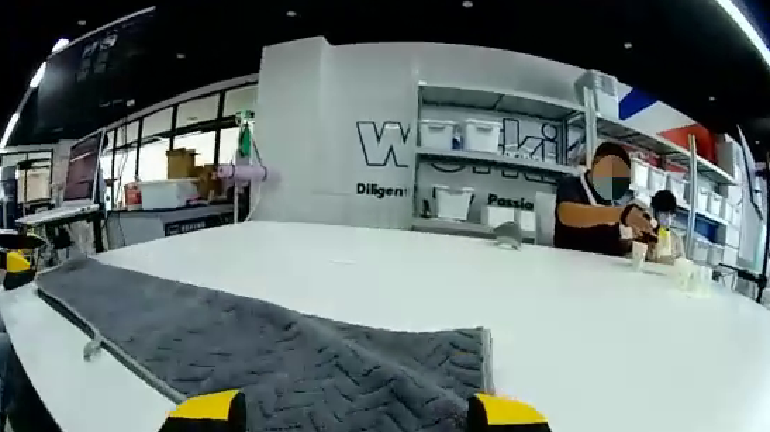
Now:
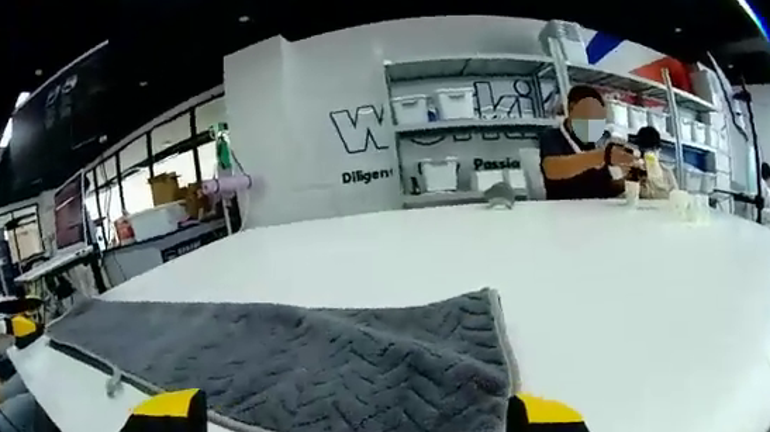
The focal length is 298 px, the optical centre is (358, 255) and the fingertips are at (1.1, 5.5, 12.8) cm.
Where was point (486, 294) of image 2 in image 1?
[479, 334]
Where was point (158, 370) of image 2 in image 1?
[140, 345]
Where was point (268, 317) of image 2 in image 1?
[259, 314]
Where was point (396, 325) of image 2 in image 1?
[384, 348]
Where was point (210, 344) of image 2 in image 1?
[197, 329]
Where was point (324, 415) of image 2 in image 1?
[297, 424]
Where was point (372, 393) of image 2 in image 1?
[349, 411]
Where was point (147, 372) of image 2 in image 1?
[128, 343]
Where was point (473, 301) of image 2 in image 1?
[465, 338]
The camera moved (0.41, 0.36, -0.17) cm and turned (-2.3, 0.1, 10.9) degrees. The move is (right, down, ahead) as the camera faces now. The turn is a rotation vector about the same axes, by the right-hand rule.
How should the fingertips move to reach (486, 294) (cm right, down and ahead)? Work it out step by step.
In image 1: (479, 334)
Lens distortion: small
Corrected for the turn = (479, 334) rotated by (2.3, -0.1, -10.9) degrees = (489, 297)
Disparity in x = 489 - 486 = 3 px, too small to triangulate
Depth by eye ≈ 24.3 cm
Right of the camera ≈ 11.3 cm
Down from the camera ≈ 3.4 cm
Offset = (right, down, depth) - fingertips = (11.3, 3.4, 24.3) - (1.1, 5.5, 12.8) = (10.2, -2.1, 11.5) cm
Would the fingertips close on that exact spot? no
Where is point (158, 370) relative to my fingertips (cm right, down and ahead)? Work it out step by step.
In image 1: (140, 345)
Lens distortion: too large to triangulate
Depth by eye ≈ 23.5 cm
Right of the camera ≈ -20.3 cm
Down from the camera ≈ 11.7 cm
Offset = (right, down, depth) - fingertips = (-20.3, 11.7, 23.5) - (1.1, 5.5, 12.8) = (-21.4, 6.2, 10.7) cm
Would the fingertips close on that exact spot? no
